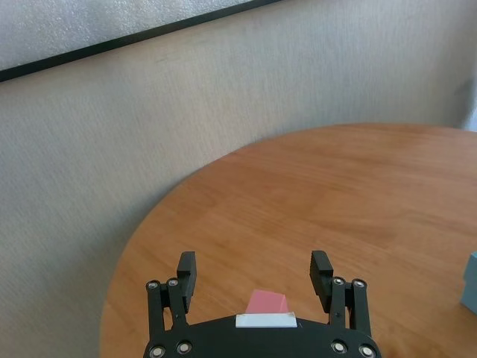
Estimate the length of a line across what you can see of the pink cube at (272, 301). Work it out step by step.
Real size ≈ 3.3 cm
Edge pixels: (249, 301), (286, 301)
Size in the image = 286 - 249 = 37 px
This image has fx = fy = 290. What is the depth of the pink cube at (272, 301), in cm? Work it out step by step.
Depth = focal length * real size / size in the image = 290 * 3.3 / 37 = 25.9 cm
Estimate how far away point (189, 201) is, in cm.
48.0
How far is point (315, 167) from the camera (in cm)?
47.7
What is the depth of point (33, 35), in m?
0.35
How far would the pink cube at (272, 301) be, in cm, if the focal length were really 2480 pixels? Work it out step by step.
Depth = focal length * real size / size in the image = 2480 * 3.3 / 37 = 221.2 cm
